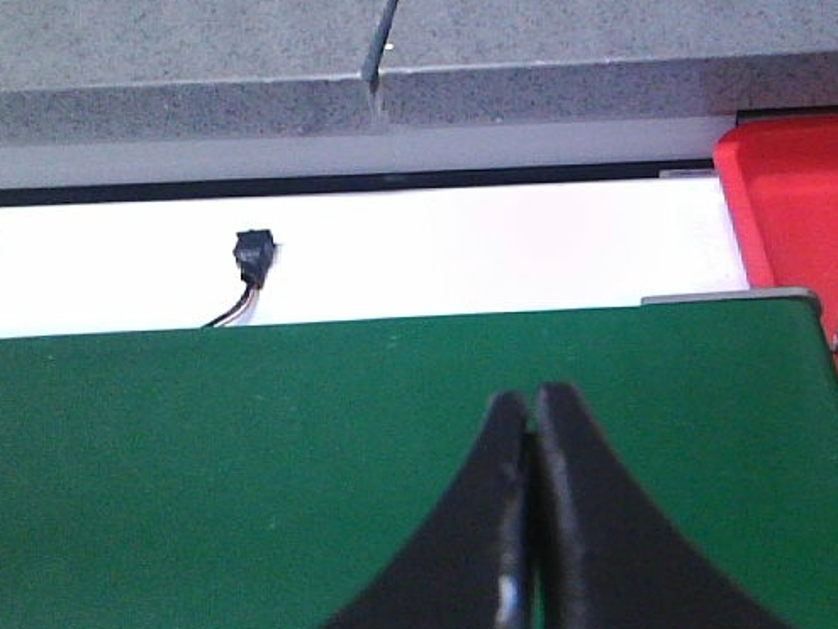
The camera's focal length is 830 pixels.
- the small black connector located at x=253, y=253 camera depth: 50.2 centimeters
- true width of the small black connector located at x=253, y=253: 2.3 centimeters
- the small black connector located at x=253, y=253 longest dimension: 3.3 centimeters
